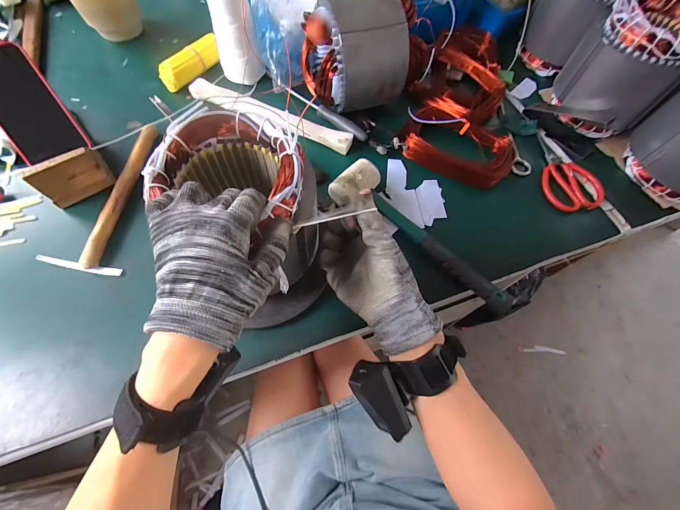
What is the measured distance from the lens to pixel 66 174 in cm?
41.1

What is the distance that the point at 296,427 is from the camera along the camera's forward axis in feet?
1.606

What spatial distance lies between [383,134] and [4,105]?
0.538 meters

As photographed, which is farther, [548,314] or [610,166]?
[548,314]

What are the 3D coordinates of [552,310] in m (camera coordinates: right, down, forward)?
(0.789, 0.208, 1.153)

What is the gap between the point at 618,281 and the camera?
120.0cm

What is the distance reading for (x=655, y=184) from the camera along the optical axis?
0.473 meters

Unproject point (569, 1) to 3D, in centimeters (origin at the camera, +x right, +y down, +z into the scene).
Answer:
(37.8, -41.7, 51.1)

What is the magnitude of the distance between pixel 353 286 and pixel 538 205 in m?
0.383

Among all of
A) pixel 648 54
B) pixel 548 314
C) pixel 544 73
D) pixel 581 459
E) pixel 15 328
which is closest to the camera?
pixel 15 328

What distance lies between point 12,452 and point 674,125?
88.7cm

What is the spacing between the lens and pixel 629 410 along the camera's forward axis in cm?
101.0

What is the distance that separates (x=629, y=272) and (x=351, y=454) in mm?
1332

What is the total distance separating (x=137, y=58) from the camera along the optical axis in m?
0.607

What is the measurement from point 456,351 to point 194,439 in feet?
3.145

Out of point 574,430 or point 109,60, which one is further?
point 574,430

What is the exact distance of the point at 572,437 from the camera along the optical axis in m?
0.997

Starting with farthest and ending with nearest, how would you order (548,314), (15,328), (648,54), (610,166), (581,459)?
(548,314)
(581,459)
(610,166)
(648,54)
(15,328)

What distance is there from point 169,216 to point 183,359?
0.331ft

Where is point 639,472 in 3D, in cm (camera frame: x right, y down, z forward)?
(94.5, 68.7, 97.9)

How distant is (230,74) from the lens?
0.560 m

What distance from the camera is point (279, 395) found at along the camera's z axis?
53.0 centimetres

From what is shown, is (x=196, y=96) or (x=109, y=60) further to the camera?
(x=109, y=60)
